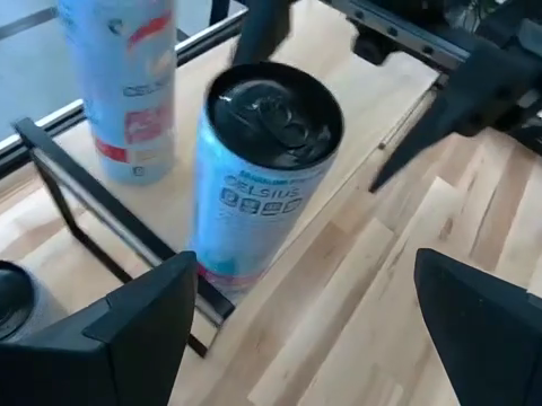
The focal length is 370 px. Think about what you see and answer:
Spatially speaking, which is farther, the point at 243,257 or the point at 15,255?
the point at 15,255

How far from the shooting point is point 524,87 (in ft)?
0.503

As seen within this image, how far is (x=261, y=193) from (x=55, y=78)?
5.673 ft

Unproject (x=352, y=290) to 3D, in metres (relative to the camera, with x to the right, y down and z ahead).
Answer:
(0.099, 0.106, 0.442)

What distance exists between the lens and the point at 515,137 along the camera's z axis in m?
0.669

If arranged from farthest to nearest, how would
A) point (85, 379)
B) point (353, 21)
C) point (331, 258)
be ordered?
point (331, 258)
point (353, 21)
point (85, 379)

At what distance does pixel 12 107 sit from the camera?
1.406 meters

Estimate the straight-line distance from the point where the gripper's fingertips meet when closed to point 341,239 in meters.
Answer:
0.375

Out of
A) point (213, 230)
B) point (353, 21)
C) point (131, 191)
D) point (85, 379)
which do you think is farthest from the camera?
point (131, 191)

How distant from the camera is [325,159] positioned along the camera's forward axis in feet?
0.438

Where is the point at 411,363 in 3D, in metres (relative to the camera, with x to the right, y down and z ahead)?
(0.160, 0.183, 0.412)

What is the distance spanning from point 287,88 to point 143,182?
0.165 m

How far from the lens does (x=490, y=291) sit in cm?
7.5

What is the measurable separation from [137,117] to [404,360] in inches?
14.97

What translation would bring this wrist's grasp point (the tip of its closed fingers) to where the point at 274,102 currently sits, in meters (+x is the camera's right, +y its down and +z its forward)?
(-0.009, -0.059, 0.033)

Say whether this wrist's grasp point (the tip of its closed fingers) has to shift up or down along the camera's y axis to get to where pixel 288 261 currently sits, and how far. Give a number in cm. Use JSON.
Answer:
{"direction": "down", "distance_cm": 5.0}

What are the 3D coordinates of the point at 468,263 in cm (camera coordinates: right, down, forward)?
(27.2, 8.3, 50.1)

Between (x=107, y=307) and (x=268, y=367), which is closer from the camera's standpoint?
(x=107, y=307)

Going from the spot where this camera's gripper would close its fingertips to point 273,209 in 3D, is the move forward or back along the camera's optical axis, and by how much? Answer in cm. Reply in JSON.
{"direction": "forward", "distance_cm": 4.0}

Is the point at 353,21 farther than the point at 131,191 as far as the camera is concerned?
No

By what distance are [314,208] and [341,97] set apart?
14.6 cm

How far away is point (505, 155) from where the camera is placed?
64.0 centimetres

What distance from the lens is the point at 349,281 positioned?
1.466 feet

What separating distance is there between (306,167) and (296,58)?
31.2 cm

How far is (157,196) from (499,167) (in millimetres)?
587

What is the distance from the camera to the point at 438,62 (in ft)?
0.618

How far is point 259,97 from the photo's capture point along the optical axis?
0.142m
